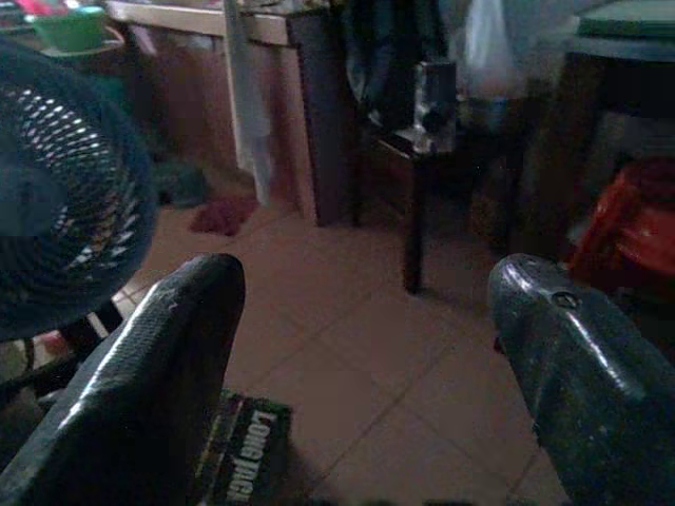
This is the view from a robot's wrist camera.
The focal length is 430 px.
Find the dark chair and give the pixel.
=> (422, 158)
Locate the dark box with one point.
=> (248, 464)
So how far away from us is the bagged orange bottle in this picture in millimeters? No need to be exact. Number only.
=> bagged orange bottle not visible
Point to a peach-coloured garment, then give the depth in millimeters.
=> not in the image
